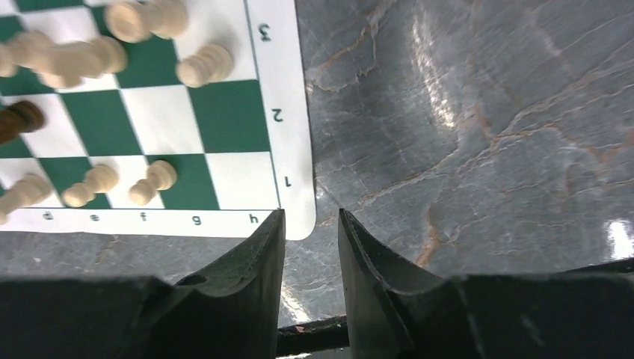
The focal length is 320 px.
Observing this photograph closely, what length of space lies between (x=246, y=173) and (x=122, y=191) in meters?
0.08

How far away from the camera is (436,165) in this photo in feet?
0.52

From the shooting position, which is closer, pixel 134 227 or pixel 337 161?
pixel 337 161

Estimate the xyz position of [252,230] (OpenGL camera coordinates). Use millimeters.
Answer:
(-39, -31, -196)

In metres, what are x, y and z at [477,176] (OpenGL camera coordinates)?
(0.080, 0.002, -0.158)

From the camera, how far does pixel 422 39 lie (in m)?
0.13

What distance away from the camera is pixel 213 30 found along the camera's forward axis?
0.14 meters

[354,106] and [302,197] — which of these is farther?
[302,197]

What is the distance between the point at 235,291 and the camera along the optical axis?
6.2cm

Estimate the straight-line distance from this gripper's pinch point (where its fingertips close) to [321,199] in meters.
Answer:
0.03

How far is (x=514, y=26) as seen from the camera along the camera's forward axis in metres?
0.12

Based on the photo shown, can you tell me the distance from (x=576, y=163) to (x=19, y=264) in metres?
0.38

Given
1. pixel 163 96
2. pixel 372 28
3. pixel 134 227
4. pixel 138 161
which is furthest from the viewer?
pixel 134 227

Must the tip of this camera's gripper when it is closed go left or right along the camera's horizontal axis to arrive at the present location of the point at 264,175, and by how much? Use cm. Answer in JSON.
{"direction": "left", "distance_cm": 2.6}

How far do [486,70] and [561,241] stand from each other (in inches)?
4.15

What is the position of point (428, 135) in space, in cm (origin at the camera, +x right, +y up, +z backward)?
(5.3, 2.1, -15.2)

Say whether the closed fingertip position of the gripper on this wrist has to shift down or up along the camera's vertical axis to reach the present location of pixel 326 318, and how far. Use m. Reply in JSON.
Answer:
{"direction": "down", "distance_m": 0.082}

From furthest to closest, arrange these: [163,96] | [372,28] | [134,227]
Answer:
[134,227], [163,96], [372,28]

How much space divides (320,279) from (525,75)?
0.16 m

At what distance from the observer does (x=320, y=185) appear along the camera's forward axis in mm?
174

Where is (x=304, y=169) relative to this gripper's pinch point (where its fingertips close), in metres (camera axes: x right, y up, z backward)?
(-0.004, 0.023, -0.021)

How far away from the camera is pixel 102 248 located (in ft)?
0.75

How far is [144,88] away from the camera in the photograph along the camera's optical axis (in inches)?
6.28

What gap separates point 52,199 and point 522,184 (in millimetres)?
279

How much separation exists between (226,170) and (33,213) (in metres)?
0.15

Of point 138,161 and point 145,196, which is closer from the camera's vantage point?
point 145,196

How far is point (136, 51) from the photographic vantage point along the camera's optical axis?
0.15m
